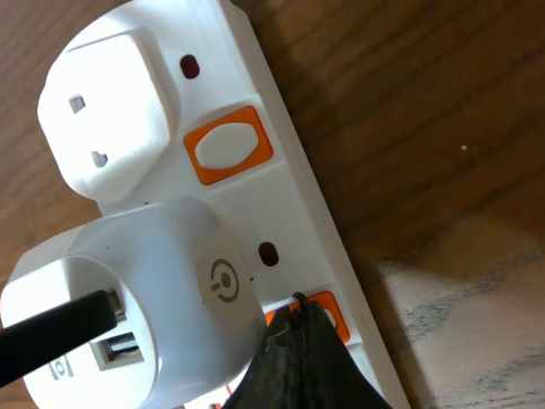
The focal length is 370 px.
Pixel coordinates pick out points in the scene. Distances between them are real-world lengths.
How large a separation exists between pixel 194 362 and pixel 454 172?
8.1 centimetres

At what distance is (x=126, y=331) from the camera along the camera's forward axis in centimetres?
7.8

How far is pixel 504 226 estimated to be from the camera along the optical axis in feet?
0.317

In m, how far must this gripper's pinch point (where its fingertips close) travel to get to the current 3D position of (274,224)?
0.030

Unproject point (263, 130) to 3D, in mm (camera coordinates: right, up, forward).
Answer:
(-2, 20, 100)

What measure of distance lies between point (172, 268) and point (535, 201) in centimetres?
9.1

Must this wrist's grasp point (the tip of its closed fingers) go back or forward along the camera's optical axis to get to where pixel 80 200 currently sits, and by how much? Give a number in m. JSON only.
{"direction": "forward", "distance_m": 0.069}

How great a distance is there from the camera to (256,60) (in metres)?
0.106

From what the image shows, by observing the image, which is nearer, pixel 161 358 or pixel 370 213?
pixel 161 358

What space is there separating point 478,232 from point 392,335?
0.042 meters

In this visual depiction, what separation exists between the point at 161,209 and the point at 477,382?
10.3cm

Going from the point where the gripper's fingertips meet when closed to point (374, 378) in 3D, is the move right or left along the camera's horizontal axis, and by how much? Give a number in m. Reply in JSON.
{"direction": "right", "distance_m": 0.025}

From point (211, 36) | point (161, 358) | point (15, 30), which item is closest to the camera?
point (161, 358)

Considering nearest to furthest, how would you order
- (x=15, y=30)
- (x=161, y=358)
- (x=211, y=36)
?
(x=161, y=358)
(x=211, y=36)
(x=15, y=30)

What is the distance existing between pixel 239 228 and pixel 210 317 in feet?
0.102

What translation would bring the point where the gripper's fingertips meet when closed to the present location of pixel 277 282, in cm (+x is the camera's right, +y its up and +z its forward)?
(-0.1, 1.3, 0.6)

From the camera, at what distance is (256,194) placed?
101 mm

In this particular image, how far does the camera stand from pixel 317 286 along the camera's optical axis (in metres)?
0.101

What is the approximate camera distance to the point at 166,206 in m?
0.083

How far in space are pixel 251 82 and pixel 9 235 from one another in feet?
0.537

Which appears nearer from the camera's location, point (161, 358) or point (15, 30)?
point (161, 358)

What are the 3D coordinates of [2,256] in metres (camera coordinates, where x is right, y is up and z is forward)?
(-0.140, -0.027, 0.195)

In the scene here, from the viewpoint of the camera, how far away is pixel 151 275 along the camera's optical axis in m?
0.075

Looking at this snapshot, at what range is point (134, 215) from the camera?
0.270ft

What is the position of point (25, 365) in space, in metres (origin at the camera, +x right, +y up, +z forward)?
(-0.041, -0.027, 0.062)

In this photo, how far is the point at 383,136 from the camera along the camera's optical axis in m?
0.105

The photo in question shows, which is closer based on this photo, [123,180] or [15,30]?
[123,180]
